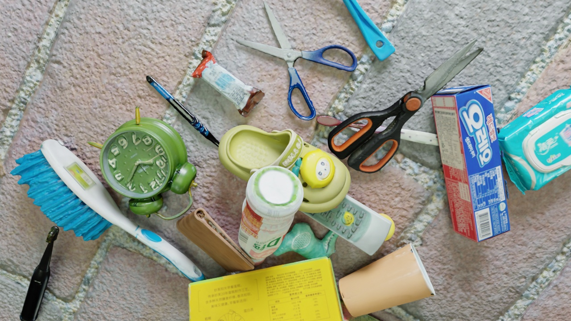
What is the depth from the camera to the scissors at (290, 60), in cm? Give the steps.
Edge pixels: (264, 1), (346, 71)
Physical size across the view ≈ 14.8 cm
Size in pixels = sqrt((346 - 264)^2 + (71 - 1)^2) = 108 px
Focal length ≈ 410 px
Depth = focal length * physical size / size in pixels = 410 * 14.8 / 108 = 56.2 cm
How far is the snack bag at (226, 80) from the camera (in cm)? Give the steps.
Edge pixels: (199, 63), (255, 106)
Physical size across the view ≈ 9.8 cm
Size in pixels = sqrt((255 - 199)^2 + (106 - 63)^2) = 71 px
Depth = focal length * physical size / size in pixels = 410 * 9.8 / 71 = 56.6 cm
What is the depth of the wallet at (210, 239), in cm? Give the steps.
Edge pixels: (189, 214), (246, 271)
Physical size across the view ≈ 11.7 cm
Size in pixels = sqrt((246 - 189)^2 + (271 - 214)^2) = 81 px
Depth = focal length * physical size / size in pixels = 410 * 11.7 / 81 = 59.2 cm
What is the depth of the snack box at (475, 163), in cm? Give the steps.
Edge pixels: (460, 86), (485, 239)
Physical size across the view ≈ 21.0 cm
Size in pixels = sqrt((485 - 460)^2 + (239 - 86)^2) = 155 px
Depth = focal length * physical size / size in pixels = 410 * 21.0 / 155 = 55.5 cm
